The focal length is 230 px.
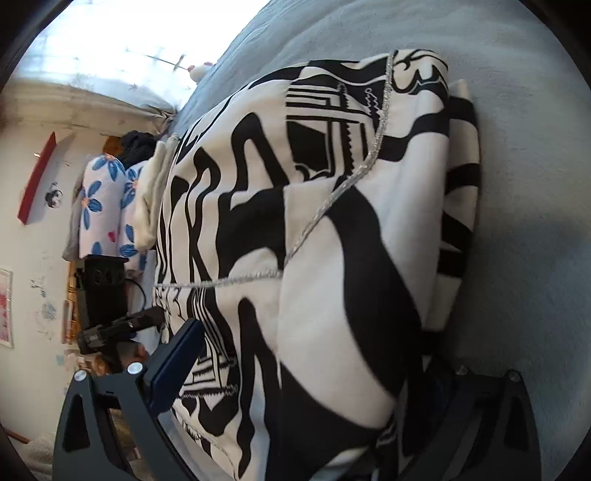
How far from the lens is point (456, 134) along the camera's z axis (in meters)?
0.066

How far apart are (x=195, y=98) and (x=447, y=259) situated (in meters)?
1.096

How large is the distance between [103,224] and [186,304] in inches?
41.46

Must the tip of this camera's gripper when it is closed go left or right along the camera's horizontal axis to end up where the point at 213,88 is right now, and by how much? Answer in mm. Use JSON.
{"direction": "left", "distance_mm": 244}

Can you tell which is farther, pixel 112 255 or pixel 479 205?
pixel 112 255

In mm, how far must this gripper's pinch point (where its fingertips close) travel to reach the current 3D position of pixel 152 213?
512

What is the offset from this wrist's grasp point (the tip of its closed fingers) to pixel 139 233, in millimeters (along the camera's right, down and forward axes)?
(-508, -104, 472)

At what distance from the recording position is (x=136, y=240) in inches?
24.17

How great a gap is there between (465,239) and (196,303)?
13.1 cm

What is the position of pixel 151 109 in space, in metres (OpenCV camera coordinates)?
(-0.960, -0.965, 1.043)

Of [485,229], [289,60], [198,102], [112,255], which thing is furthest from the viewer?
[112,255]

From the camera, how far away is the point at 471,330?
6.0cm

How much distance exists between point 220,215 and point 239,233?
18mm

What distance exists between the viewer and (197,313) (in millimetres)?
115

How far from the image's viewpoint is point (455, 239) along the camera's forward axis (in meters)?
0.068

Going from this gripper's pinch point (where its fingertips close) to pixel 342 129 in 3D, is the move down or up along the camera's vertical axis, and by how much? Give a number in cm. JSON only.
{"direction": "up", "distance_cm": 8.0}

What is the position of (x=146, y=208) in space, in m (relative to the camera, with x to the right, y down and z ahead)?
(-0.376, -0.117, 0.471)

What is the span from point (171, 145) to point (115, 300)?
49.0 centimetres

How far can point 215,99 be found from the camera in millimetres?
439

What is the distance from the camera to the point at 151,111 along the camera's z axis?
3.456 feet

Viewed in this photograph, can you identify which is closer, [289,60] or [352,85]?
[352,85]

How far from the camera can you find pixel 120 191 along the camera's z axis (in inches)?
33.63

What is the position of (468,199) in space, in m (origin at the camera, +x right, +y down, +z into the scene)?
(0.066, -0.021, 0.066)

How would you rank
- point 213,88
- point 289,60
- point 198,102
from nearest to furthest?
point 289,60
point 213,88
point 198,102

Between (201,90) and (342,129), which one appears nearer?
(342,129)

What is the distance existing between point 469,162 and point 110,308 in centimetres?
31.6

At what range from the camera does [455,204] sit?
0.224ft
